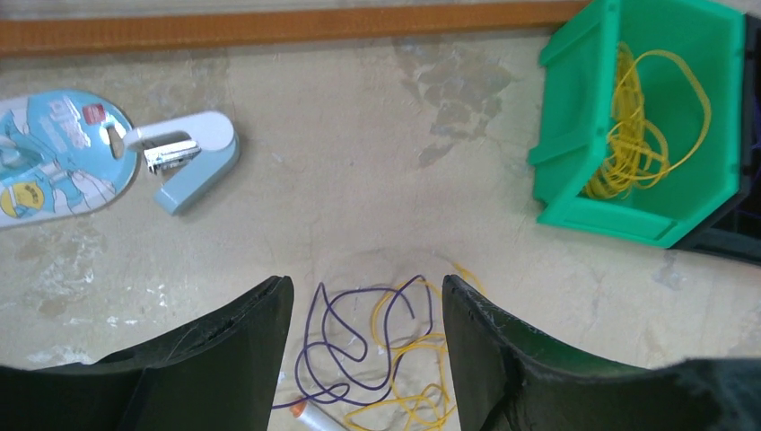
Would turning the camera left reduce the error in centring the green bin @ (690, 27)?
No.

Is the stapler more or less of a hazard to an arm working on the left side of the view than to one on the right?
More.

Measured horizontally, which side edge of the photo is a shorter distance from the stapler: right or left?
Left.

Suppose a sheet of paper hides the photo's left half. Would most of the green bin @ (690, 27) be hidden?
No.

